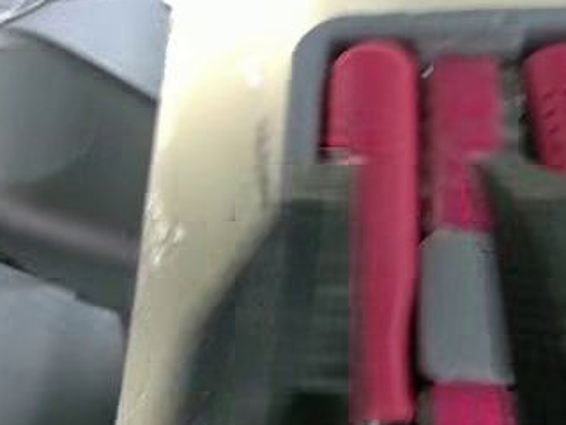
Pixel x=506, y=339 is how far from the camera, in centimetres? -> 7.6 centimetres
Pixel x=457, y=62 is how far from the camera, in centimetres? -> 15.1 centimetres
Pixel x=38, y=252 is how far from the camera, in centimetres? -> 31.9 centimetres
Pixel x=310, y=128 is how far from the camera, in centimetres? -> 14.9 centimetres
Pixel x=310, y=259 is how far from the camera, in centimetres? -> 7.1 centimetres
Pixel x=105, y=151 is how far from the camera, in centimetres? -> 30.7 centimetres
